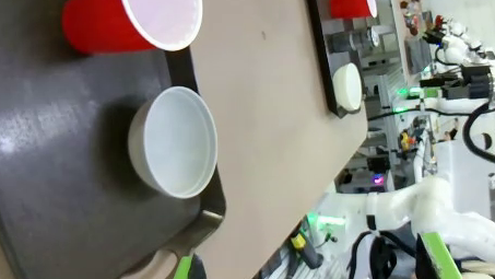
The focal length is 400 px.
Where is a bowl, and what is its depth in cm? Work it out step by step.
Location: (173, 139)
Opposite edges: (172, 88), (172, 196)
Span in pixels = 196 − 88 = 108 px
Actual span ≈ 11.1 cm
Depth = focal length × actual span ÷ span in pixels = 400 × 11.1 ÷ 108 = 41.1 cm
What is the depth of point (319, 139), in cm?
87.6
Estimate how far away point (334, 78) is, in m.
0.964
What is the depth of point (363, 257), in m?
1.408
